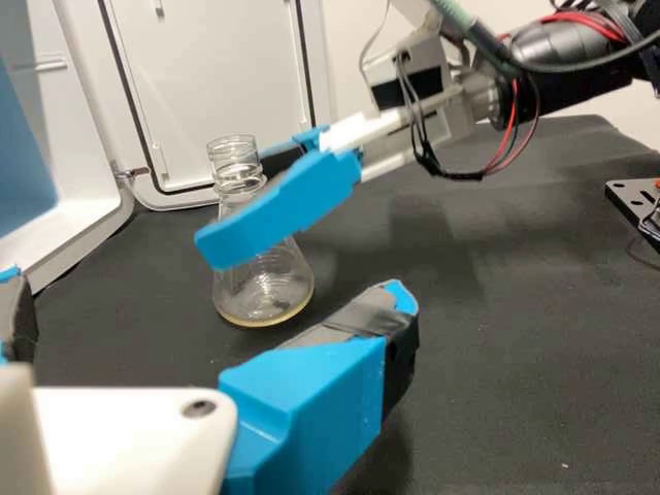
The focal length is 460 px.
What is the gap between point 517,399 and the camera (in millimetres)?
259

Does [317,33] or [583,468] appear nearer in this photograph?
[583,468]

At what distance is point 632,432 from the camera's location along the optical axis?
0.232m

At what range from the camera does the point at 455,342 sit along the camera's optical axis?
30.6cm

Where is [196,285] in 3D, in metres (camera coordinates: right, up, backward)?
(-0.118, -0.033, -0.417)

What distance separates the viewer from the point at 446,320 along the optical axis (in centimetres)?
32.8

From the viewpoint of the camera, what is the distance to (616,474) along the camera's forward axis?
8.43 inches

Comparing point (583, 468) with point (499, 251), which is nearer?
point (583, 468)

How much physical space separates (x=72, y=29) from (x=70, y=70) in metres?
0.041

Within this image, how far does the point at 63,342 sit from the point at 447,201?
1.281 feet

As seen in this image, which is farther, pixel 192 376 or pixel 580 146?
pixel 580 146

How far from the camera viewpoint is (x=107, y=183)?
1.823 ft

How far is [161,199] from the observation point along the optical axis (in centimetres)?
58.0

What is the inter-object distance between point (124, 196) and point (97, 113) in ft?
0.322

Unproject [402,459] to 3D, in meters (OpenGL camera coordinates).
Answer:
(0.038, -0.106, -0.234)

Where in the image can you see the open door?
(207, 84)

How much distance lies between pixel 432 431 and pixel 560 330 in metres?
0.121

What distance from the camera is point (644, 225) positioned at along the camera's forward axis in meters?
0.399

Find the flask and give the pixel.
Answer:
(259, 279)
